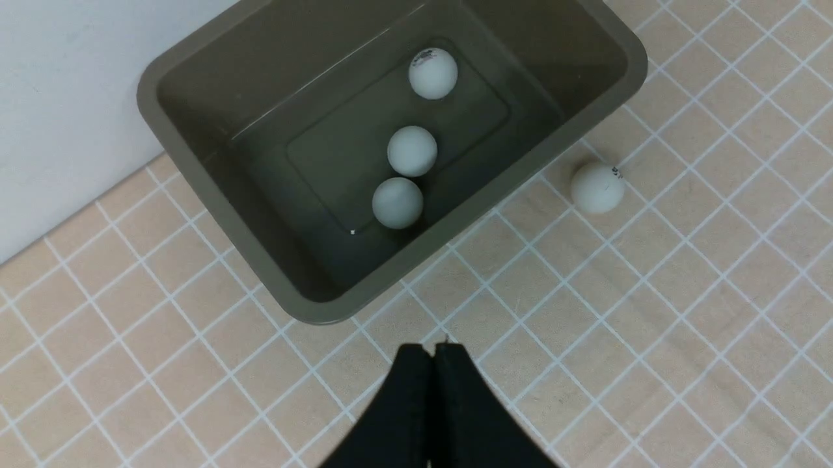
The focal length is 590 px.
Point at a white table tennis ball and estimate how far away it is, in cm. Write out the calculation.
Position in the image: (432, 70)
Edge pixels: (415, 91), (451, 55)
Apparent span = √((451 - 415)² + (91 - 55)²) = 51 px
Real span ≈ 4.0 cm
Depth = focal length · real span / apparent span = 590 · 4.0 / 51 = 46.3 cm
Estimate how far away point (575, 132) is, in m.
0.390
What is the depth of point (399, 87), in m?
0.501
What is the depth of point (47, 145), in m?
0.391
